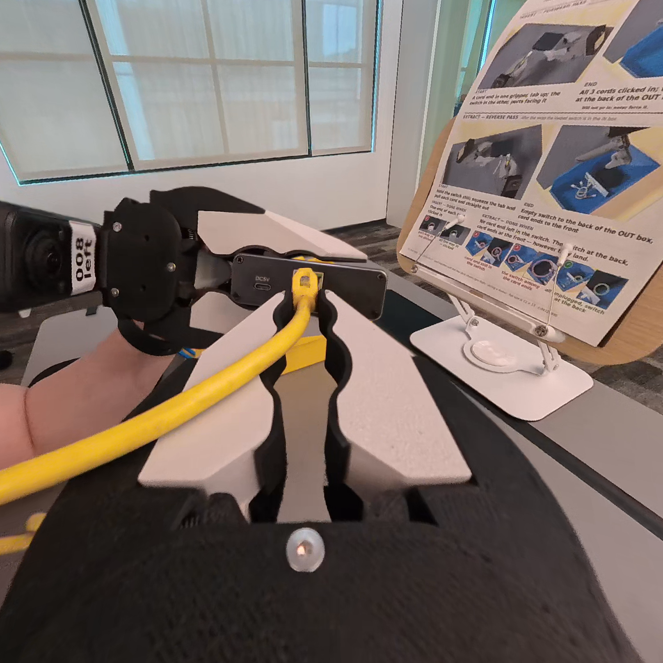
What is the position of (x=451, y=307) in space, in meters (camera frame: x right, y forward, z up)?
(0.240, 0.687, 0.053)

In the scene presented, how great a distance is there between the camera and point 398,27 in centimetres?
285.9

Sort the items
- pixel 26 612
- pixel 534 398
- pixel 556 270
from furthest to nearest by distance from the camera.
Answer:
pixel 534 398
pixel 556 270
pixel 26 612

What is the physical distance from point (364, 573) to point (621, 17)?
1.731ft

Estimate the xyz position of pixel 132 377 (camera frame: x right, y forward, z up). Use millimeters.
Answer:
(-200, 319, -44)

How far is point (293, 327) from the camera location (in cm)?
11.0

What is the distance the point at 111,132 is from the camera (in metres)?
2.215

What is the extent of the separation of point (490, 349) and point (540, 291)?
0.189 metres

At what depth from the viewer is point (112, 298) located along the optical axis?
0.646 ft

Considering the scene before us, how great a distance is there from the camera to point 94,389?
0.325 m

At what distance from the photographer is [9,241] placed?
4.61 inches

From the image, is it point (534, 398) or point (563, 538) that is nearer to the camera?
point (563, 538)

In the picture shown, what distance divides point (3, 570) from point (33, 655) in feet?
1.331

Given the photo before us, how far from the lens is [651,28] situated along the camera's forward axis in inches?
12.35

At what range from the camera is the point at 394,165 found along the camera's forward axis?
3.442 meters

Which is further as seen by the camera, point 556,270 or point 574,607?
point 556,270

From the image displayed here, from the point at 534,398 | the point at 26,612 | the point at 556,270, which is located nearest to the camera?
the point at 26,612

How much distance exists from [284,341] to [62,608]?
71mm

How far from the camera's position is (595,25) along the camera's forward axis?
0.349 m

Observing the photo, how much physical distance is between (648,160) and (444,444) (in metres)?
0.391

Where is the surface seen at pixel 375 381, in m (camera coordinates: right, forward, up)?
(0.011, 0.089, -0.013)

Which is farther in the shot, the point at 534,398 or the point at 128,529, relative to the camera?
the point at 534,398

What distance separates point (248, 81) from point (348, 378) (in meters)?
3.241
